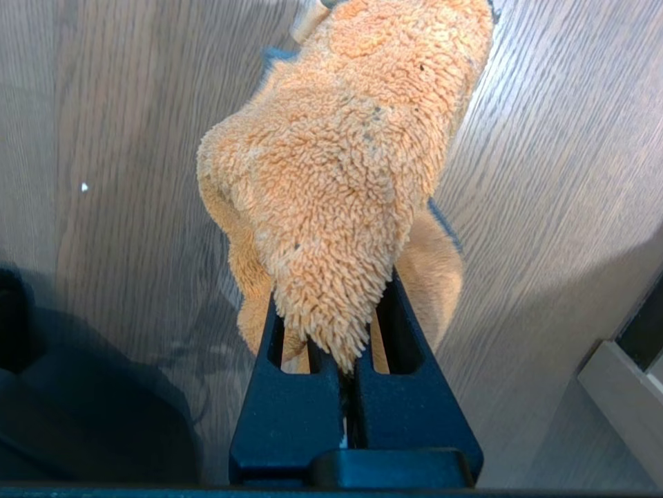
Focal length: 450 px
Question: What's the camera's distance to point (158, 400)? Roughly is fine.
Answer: 21 in

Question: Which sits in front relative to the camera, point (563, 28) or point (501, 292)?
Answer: Point (563, 28)

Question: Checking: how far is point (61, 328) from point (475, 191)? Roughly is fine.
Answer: 19 in

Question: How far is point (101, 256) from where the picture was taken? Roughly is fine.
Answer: 18 in

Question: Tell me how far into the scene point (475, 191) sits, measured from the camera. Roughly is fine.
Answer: 17 in

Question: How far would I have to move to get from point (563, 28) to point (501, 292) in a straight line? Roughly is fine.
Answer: 10 in

